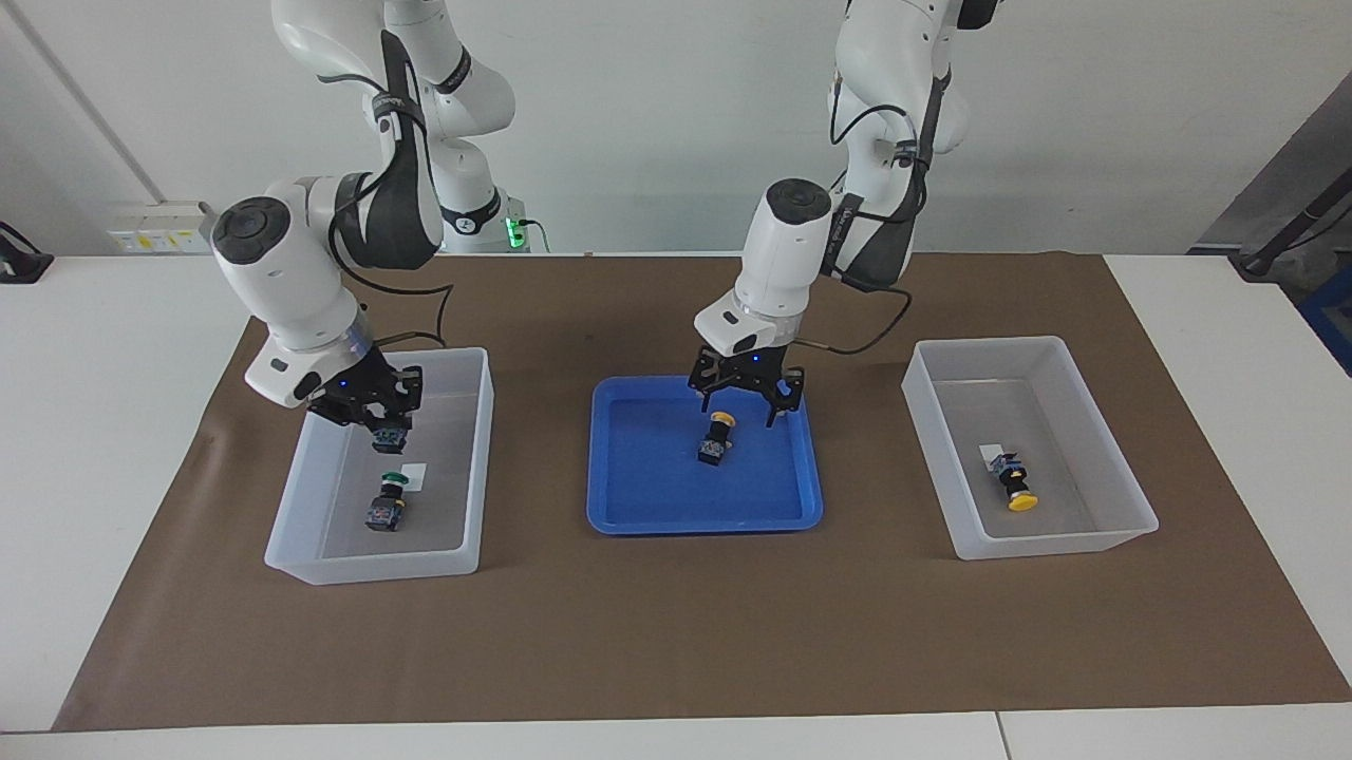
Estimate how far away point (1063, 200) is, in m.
1.996
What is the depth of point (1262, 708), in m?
0.806
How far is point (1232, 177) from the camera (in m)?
1.942
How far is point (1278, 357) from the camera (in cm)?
114.6
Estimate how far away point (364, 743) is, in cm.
76.0
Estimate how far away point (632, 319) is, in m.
1.148
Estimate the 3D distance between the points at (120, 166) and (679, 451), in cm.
179.3
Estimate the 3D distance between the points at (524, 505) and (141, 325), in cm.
76.7
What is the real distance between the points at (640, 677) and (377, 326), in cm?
73.7
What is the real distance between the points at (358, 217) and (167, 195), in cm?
165.8
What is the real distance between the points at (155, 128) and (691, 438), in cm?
167.7
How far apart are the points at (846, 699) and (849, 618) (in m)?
0.100
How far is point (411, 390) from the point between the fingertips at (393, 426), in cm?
10.2
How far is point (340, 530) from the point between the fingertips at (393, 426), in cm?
17.7
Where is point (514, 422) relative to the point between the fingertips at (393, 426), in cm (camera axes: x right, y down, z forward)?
12.6, 0.4, 14.7
